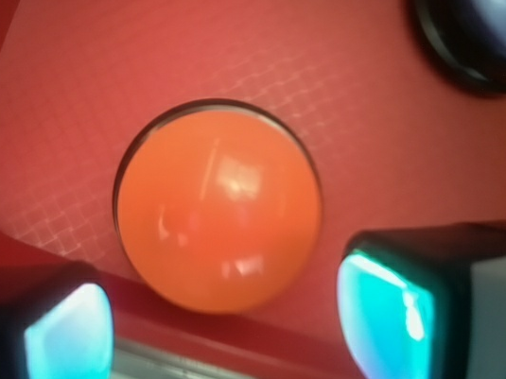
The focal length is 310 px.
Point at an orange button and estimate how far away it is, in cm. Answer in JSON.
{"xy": [219, 207], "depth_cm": 10.2}
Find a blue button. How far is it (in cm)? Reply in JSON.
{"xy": [494, 5], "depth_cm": 11.9}
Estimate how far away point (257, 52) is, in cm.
14.3
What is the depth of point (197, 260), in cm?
10.2
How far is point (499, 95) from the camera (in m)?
0.148
